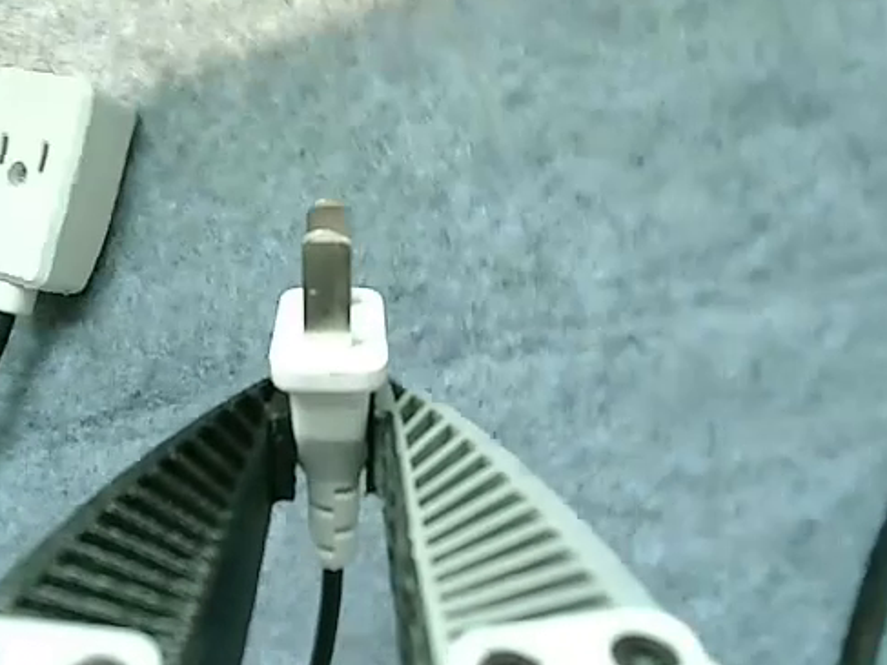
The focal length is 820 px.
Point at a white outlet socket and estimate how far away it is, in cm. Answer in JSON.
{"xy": [46, 179], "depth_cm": 19.0}
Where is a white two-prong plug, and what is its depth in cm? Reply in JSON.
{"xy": [328, 356], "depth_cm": 11.1}
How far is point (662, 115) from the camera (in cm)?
16.5
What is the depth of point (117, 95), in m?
0.21
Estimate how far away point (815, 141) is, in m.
0.16
